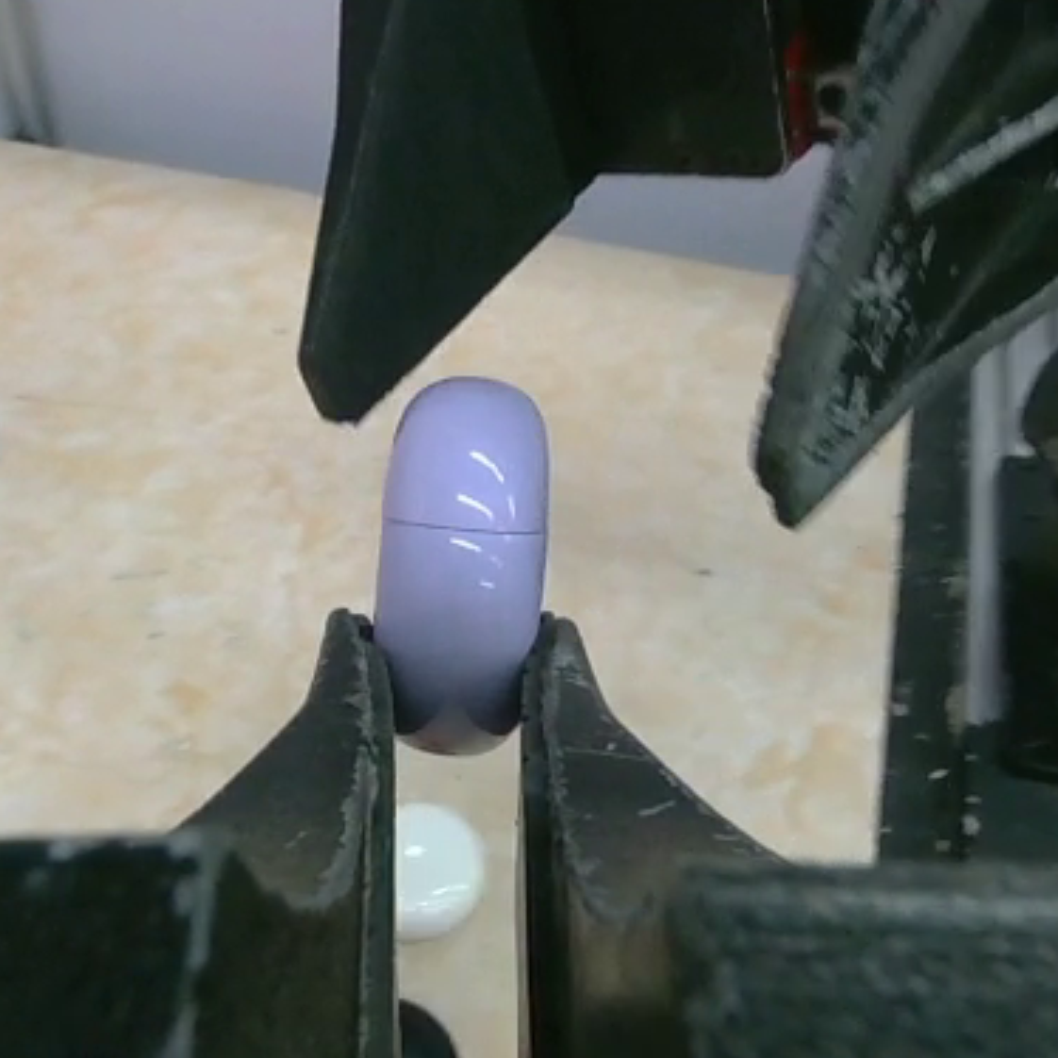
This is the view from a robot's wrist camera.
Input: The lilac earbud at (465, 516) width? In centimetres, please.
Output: 1.9cm
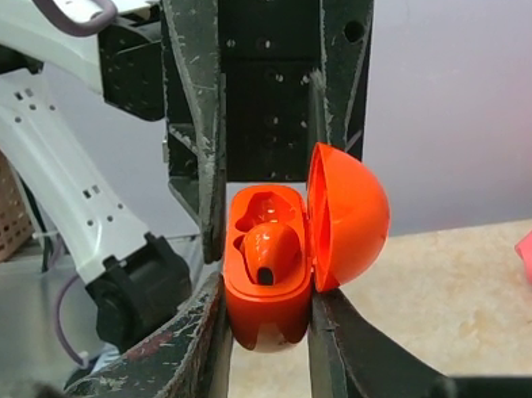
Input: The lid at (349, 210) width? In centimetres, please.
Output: 1.9cm
